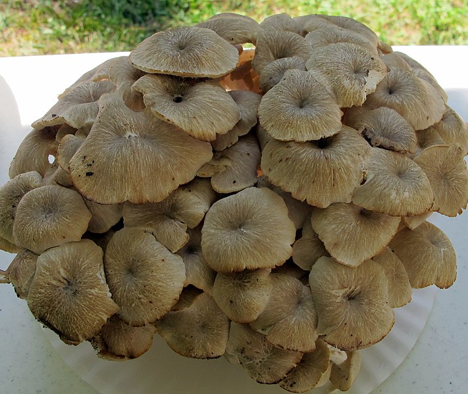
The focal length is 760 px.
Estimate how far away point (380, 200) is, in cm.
41.9
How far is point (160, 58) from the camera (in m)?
0.441
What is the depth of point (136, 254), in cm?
42.8
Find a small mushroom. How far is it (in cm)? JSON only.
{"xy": [71, 291], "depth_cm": 42.2}
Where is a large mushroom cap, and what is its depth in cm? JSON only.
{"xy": [134, 156], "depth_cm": 41.8}
